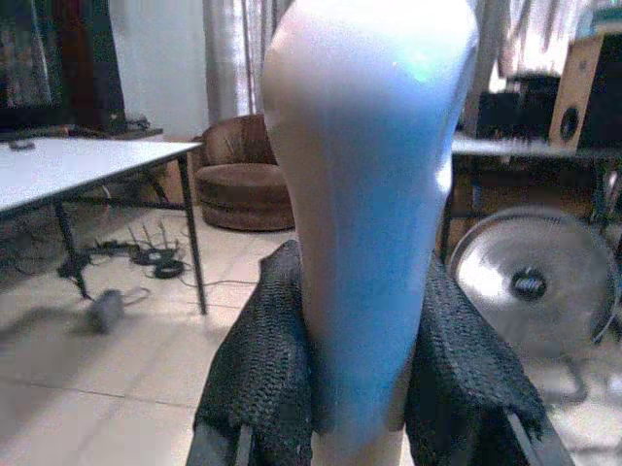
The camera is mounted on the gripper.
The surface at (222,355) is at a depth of 7.1 centimeters.
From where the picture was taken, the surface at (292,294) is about 7.0 centimeters away.
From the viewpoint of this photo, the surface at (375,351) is 6.2 centimeters away.
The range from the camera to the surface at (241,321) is 7.6 centimeters.
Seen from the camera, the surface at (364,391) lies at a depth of 6.6 centimeters.
